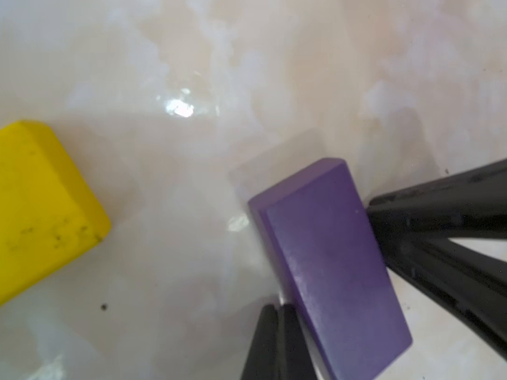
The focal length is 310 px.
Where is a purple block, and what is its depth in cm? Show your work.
Pixel: (310, 218)
Opposite edges: (293, 299), (382, 258)
Size in the image = sqrt((382 - 293)**2 + (299 - 258)**2) = 98 px
Physical size ~ 2.7 cm
Distance from the camera = focal length * physical size / size in the image = 310 * 2.7 / 98 = 8.5 cm
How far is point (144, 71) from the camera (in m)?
0.084
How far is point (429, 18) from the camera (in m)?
0.116
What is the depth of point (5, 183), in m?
0.062
